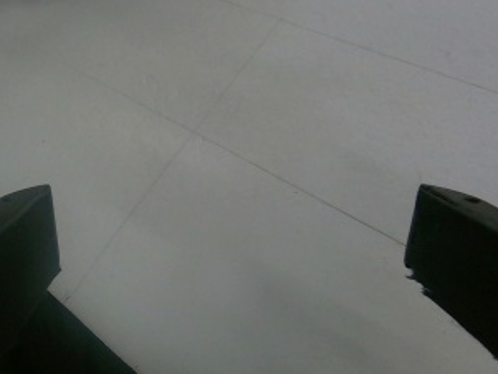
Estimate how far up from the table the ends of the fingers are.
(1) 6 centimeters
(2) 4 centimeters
(1)
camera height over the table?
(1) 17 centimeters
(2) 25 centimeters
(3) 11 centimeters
(1)
